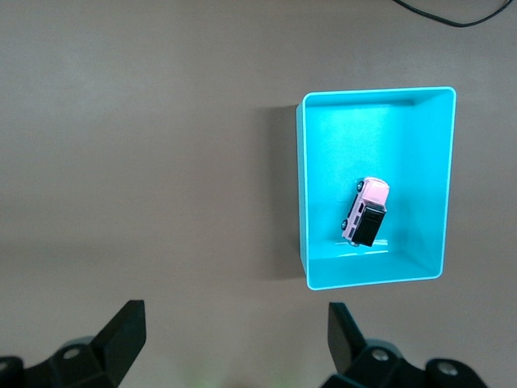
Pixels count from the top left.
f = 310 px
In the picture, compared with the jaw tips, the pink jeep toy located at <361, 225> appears higher.
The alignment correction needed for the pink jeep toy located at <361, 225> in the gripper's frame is 19.8 cm right and 4.2 cm down.
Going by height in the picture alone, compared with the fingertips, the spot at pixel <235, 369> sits lower.
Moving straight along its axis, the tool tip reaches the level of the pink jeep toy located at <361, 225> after 39.8 cm.
